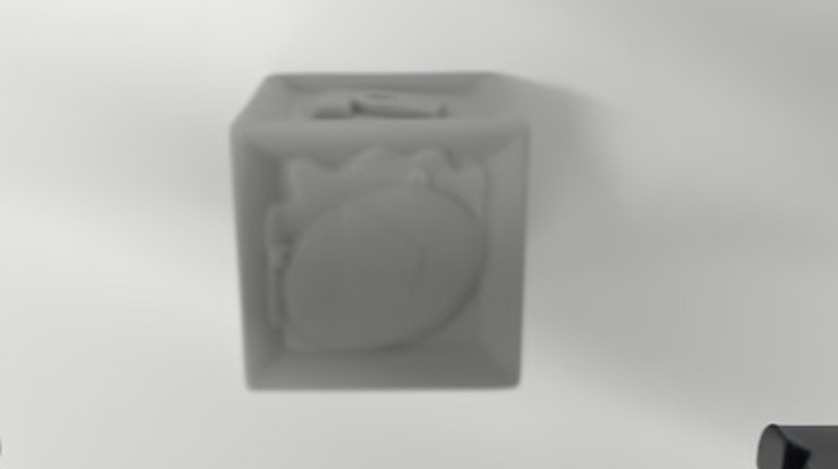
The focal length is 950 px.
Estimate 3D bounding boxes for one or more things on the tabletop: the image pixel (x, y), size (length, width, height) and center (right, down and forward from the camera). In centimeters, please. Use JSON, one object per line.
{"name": "gray toy block", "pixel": [380, 218], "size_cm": [5.4, 5.4, 5.3], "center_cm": [-0.7, -0.4, 20.3]}

